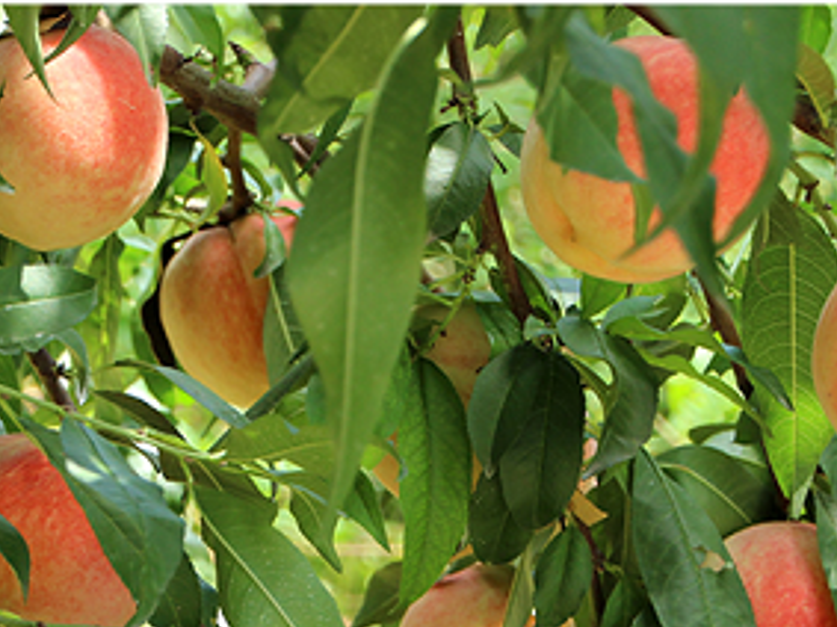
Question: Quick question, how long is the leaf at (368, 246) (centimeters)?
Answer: 11.3cm

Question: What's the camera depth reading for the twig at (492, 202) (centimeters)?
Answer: 78.0cm

